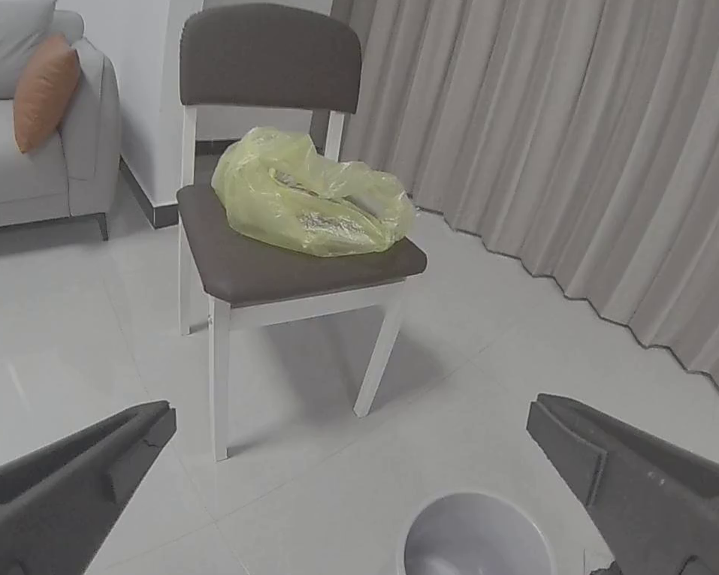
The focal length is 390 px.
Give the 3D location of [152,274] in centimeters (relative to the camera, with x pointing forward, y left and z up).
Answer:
(113.3, 64.9, 2.4)

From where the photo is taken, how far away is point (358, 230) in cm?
59.2

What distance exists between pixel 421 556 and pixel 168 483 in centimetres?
48.2

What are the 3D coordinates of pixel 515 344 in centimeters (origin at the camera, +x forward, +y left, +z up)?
(124.5, -50.8, -19.9)

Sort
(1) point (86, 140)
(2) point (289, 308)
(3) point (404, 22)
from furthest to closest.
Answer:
1. (3) point (404, 22)
2. (1) point (86, 140)
3. (2) point (289, 308)

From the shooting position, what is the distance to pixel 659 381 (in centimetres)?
118.9

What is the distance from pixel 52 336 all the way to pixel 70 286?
8.28 inches

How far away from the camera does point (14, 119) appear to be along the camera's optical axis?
75.0 centimetres

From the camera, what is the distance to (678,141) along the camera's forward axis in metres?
1.083

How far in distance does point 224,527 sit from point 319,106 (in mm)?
852

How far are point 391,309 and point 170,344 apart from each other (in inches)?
23.02

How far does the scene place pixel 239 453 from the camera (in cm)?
76.4

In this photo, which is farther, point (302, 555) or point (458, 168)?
point (458, 168)

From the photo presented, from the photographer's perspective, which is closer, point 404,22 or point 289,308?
point 289,308

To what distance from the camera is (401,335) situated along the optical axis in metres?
1.180

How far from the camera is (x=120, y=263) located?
3.695 ft

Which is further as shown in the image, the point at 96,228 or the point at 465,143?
the point at 465,143

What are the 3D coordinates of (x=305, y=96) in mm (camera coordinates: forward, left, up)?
(740, 112, 397)

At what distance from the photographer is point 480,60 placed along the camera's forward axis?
1.557m

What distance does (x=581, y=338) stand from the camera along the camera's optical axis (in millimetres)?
1335

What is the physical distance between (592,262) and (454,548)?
4.078 ft

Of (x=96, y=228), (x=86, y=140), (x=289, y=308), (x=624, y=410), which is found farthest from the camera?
(x=96, y=228)

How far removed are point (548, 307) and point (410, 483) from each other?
3.218 ft
